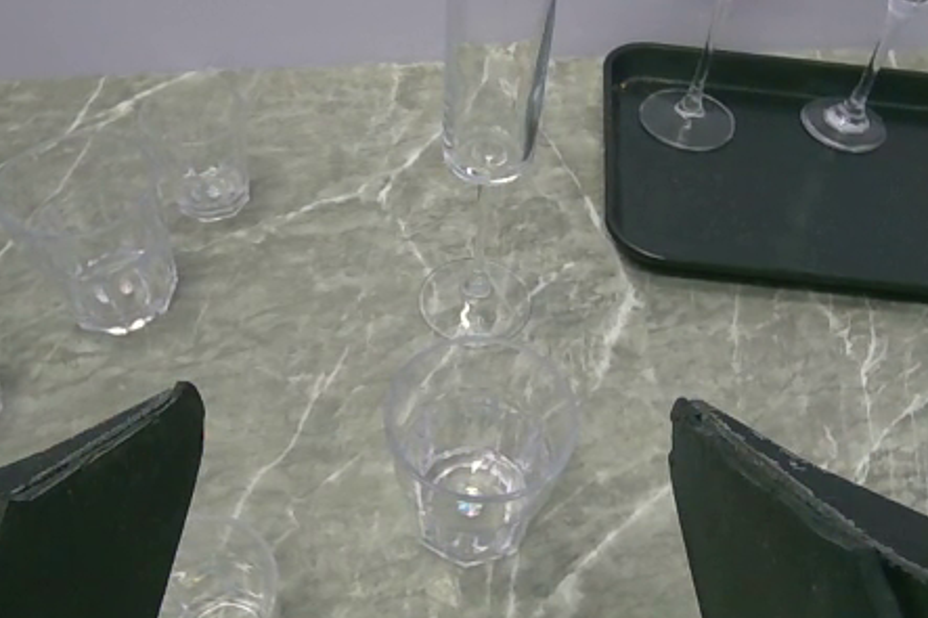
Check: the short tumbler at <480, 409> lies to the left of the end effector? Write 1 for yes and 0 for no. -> 0
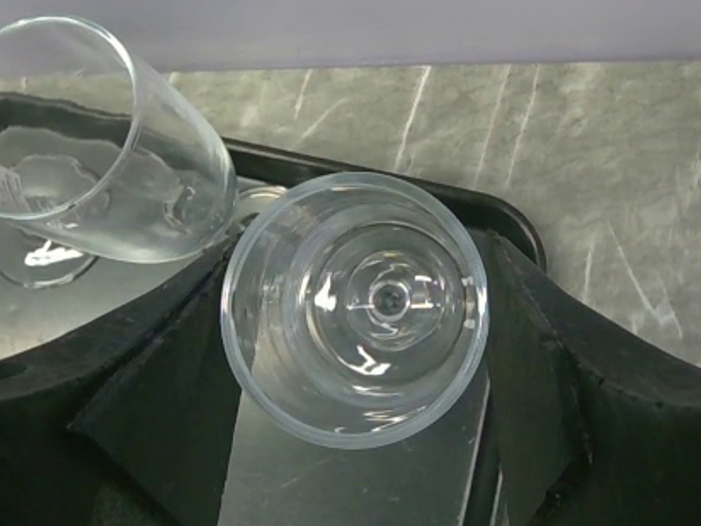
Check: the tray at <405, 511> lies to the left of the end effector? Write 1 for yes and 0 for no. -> 0
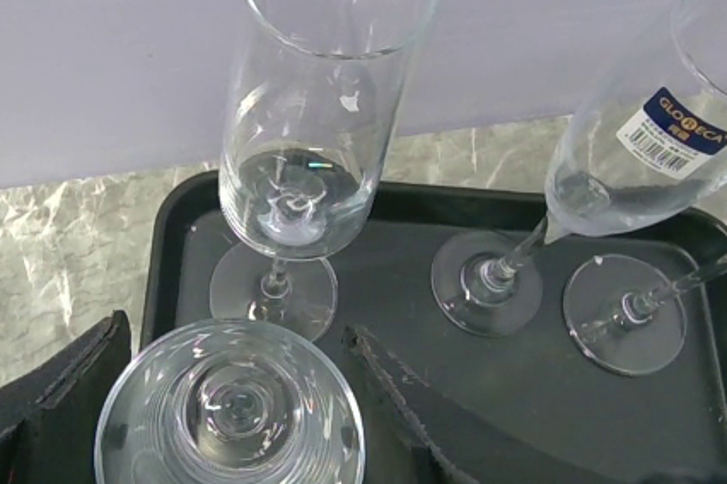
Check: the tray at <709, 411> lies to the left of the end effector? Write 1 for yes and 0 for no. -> 0
